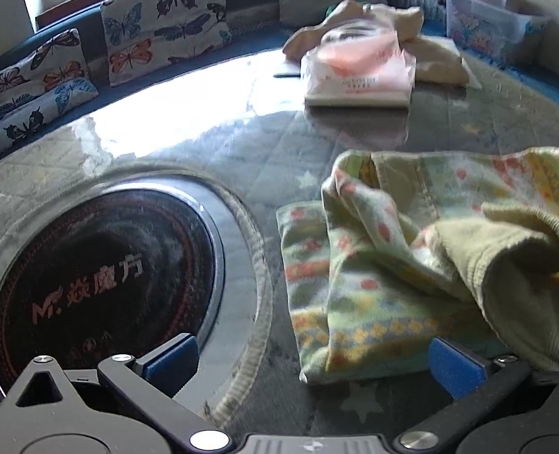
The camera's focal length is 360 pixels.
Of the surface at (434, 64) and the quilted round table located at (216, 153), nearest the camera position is the quilted round table located at (216, 153).
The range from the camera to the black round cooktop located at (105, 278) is 0.264 m.
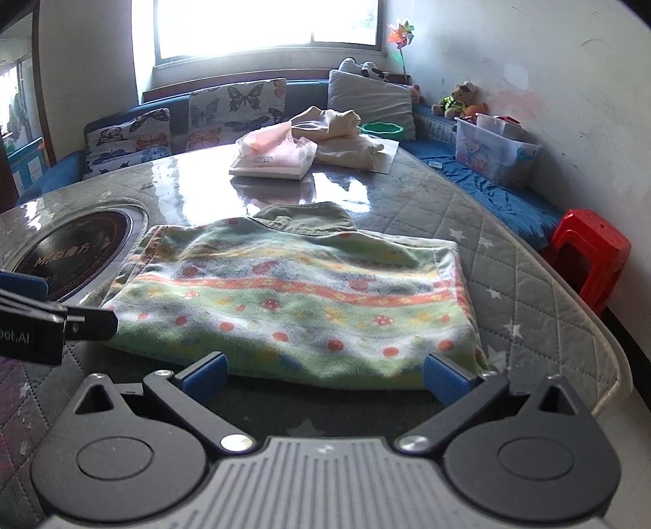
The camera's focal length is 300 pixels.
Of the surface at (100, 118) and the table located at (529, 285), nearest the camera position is the table located at (529, 285).
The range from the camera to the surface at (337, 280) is 0.235 m.
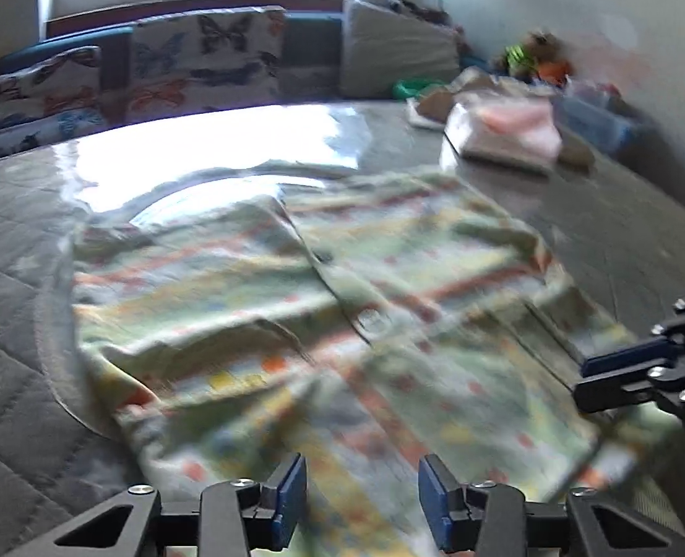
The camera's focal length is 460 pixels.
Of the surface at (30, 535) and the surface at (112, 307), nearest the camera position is the surface at (30, 535).
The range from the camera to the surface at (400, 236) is 0.348 m.
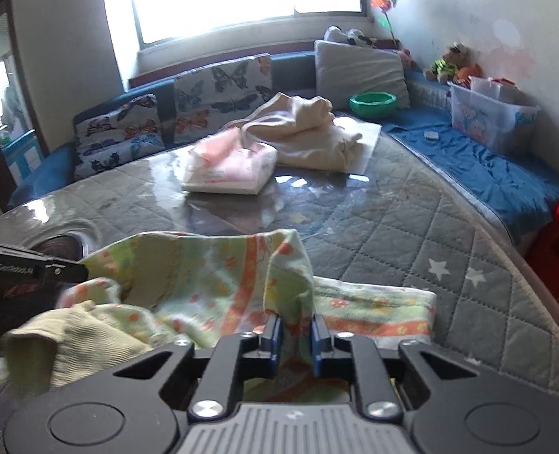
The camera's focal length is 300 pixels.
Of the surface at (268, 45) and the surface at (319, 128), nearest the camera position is the surface at (319, 128).
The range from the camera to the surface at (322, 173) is 0.412 m.
